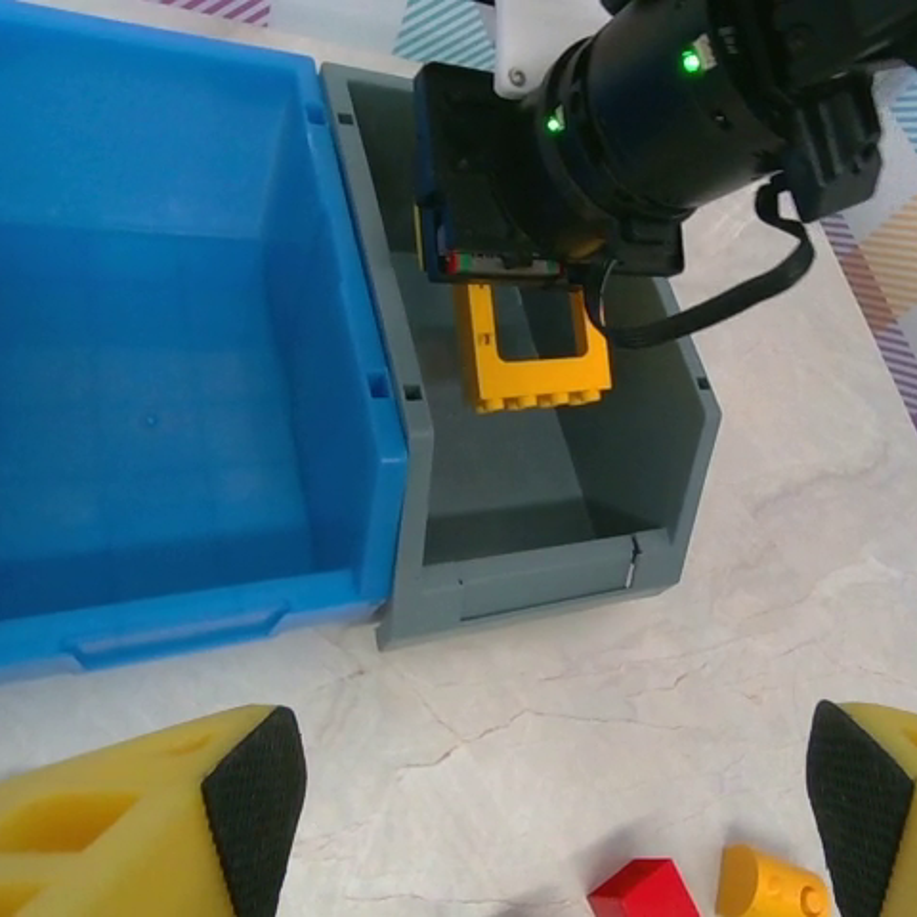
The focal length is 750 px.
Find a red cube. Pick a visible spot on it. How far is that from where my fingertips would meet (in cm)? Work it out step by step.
Where the fingertips would meet: at (555, 744), depth ≈ 9.3 cm
Red cube: at (646, 889), depth ≈ 32.2 cm
Forward = object depth − fingertip depth = 32.2 − 9.3 = 22.9 cm
Right of the fingertips ≈ 4.2 cm
Down from the fingertips ≈ 15.0 cm
Straight-line distance = √(forward² + right² + down²) = √(22.9² + 4.2² + 15.0²) = 27.7 cm
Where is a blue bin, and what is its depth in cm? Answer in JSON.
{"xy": [180, 447], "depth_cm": 34.4}
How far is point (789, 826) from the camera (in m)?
0.40
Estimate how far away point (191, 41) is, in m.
0.31
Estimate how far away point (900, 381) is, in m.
0.70
